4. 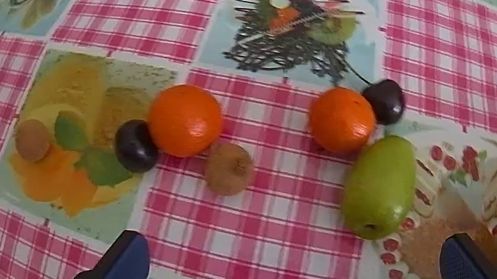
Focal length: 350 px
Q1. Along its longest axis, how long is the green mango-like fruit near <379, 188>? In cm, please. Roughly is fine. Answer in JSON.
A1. {"value_cm": 5}

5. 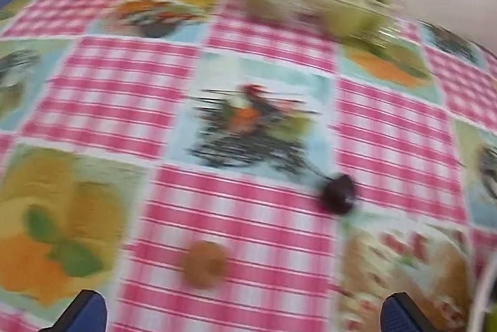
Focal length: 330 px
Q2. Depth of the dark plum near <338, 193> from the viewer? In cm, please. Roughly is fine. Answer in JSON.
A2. {"value_cm": 20}

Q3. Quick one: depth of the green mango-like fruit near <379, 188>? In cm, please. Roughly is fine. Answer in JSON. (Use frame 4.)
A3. {"value_cm": 16}

